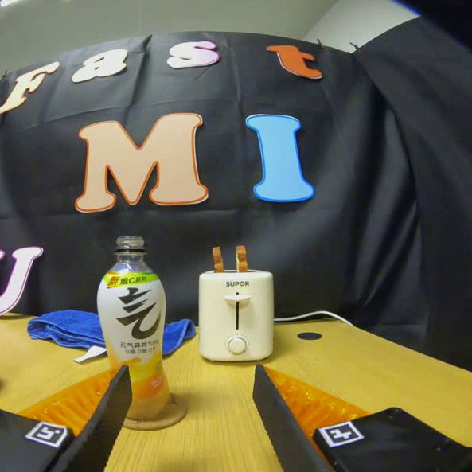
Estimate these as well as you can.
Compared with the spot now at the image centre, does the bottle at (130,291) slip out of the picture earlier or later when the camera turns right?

earlier

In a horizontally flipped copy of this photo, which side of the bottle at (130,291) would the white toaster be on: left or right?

left

